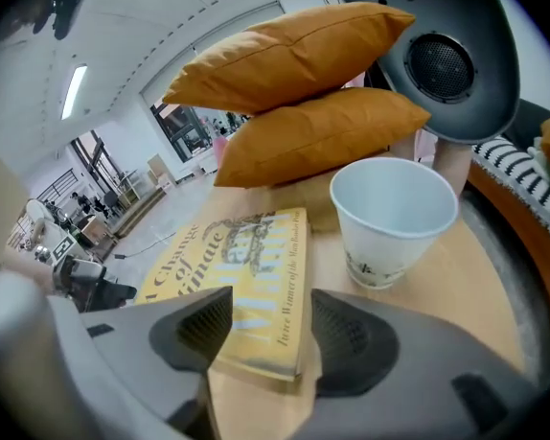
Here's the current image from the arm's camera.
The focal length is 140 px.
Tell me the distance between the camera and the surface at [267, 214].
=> It's 18.7cm away.
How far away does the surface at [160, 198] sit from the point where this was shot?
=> Somewhere near 306.3cm.
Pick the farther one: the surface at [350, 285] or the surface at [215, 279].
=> The surface at [215, 279], I'd say.
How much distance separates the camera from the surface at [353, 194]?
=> Depth: 10.3cm.
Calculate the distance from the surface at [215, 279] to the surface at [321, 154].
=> Estimated: 22.1cm.
